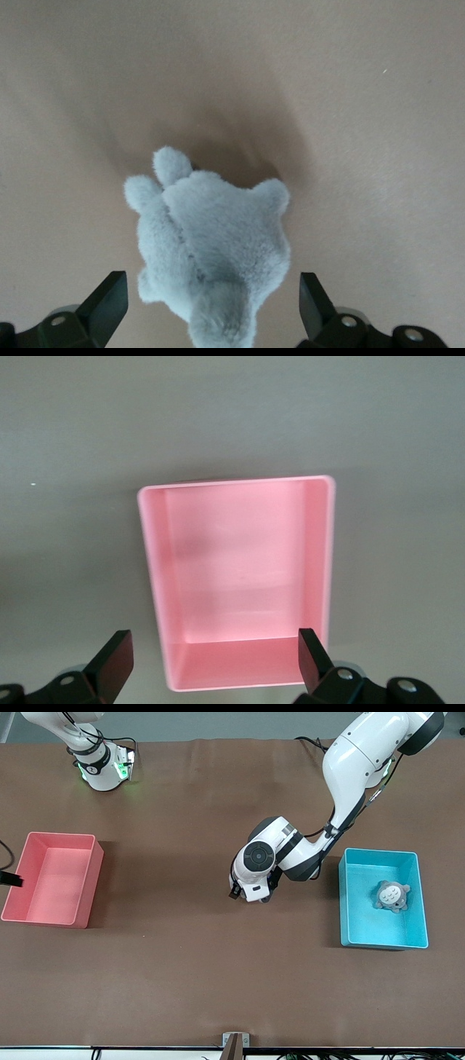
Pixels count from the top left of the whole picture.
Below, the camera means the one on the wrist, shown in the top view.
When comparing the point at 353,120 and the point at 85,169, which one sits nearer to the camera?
the point at 353,120

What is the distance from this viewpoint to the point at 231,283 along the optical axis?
0.446 feet

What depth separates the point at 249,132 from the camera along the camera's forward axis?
18.6 centimetres

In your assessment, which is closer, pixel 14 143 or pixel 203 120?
pixel 203 120

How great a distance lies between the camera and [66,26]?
18.2cm

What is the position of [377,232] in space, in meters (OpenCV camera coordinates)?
(0.097, 0.040, 0.195)

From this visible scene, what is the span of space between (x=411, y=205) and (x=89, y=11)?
233 millimetres

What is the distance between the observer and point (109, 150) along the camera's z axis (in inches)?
8.14

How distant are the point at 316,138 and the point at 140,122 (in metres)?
0.115

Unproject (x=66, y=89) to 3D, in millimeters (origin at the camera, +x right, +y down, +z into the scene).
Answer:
(-112, -57, 196)

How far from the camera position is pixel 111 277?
14.0 centimetres

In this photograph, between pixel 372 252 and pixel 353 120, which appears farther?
pixel 372 252

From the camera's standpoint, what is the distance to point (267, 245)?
144mm

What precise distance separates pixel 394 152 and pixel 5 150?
0.275 meters

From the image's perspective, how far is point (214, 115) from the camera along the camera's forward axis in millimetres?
186

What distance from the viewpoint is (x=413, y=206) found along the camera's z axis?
0.185 m

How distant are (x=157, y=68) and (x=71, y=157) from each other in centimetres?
9.4

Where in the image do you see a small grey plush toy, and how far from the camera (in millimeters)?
(210, 252), 139 millimeters
